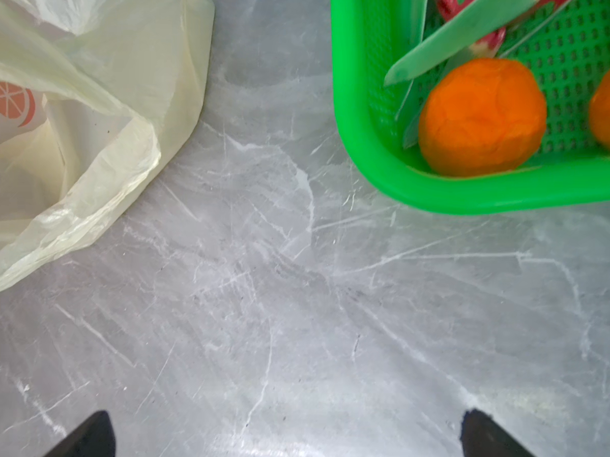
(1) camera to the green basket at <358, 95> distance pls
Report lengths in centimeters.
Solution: 19.2
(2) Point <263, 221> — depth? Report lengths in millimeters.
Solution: 305
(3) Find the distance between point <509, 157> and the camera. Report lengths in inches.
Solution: 8.1
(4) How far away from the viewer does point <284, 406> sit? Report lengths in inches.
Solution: 11.0
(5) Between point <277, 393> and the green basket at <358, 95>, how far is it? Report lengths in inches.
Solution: 8.8
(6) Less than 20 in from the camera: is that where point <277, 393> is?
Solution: yes
